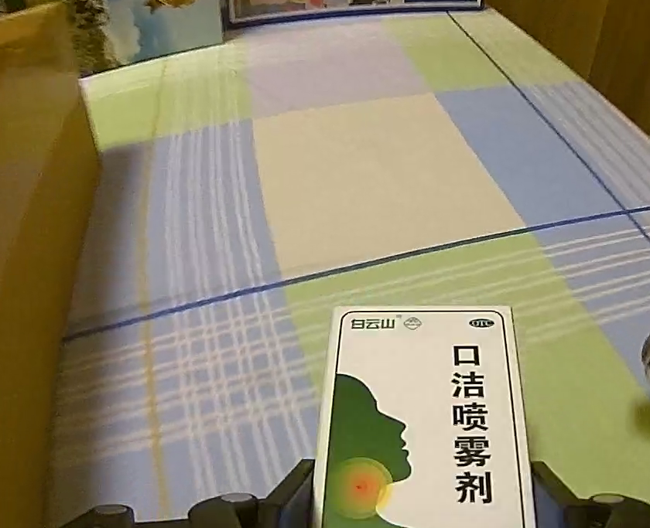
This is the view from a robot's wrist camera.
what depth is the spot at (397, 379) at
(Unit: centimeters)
approx. 15.2 cm
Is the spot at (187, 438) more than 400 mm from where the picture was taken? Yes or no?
no
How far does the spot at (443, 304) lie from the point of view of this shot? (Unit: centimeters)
approx. 29.1 cm
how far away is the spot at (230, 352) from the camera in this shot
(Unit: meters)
approx. 0.276 m
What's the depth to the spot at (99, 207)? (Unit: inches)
approx. 14.4 in
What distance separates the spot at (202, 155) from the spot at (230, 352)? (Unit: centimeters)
approx. 17.6 cm
